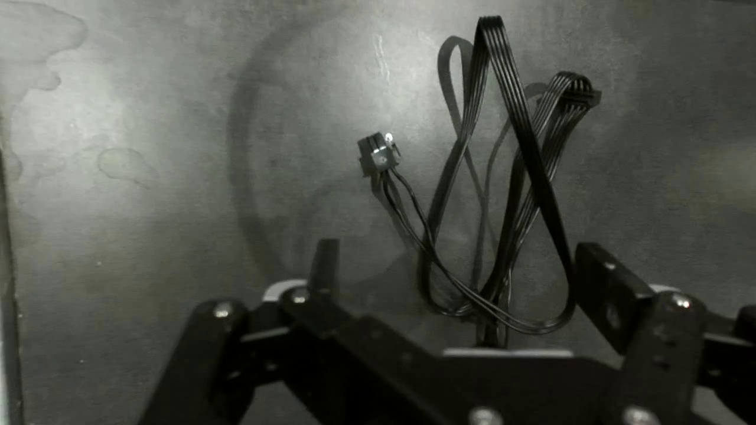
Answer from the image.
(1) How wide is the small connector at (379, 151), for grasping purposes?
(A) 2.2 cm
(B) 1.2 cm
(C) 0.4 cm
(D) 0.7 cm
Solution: A
